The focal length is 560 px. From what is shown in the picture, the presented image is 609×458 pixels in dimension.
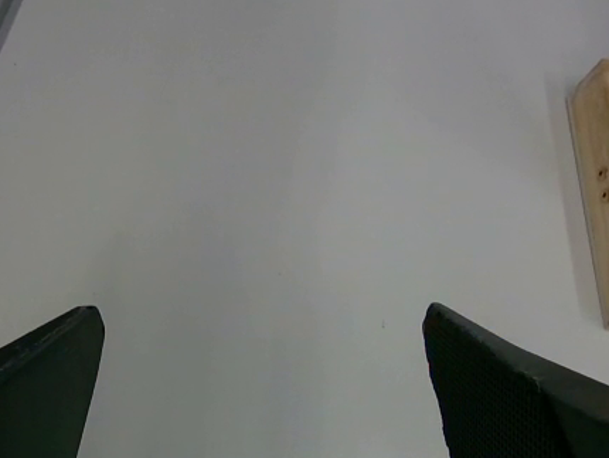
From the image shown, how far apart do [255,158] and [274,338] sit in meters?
0.155

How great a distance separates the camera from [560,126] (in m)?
0.543

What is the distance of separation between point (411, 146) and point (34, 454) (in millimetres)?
439

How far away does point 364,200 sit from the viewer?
46.6 cm

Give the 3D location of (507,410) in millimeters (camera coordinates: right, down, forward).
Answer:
(36, 32, 101)

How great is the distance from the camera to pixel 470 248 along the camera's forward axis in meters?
0.464

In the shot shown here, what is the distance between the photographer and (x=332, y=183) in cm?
46.7

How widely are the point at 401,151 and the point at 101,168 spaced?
256mm

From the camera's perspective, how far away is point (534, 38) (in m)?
0.593

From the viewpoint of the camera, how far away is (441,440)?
1.273ft

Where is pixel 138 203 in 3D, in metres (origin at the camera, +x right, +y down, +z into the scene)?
(-0.131, -0.020, 0.426)

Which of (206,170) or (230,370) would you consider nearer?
(230,370)

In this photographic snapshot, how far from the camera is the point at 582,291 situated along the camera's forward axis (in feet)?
1.527

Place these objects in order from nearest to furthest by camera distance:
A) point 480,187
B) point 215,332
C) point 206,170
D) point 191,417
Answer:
1. point 191,417
2. point 215,332
3. point 206,170
4. point 480,187

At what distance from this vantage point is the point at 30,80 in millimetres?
460

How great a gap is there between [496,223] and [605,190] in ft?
0.304

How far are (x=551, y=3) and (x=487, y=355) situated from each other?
0.623m

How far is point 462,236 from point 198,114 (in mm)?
244

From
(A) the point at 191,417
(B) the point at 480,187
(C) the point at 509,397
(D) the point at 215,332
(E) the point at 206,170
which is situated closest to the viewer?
(C) the point at 509,397

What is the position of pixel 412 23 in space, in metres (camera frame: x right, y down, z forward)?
(0.108, -0.206, 0.573)

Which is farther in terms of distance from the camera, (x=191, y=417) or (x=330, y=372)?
(x=330, y=372)

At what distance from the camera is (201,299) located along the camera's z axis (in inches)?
15.74

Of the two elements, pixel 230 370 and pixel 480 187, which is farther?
pixel 480 187
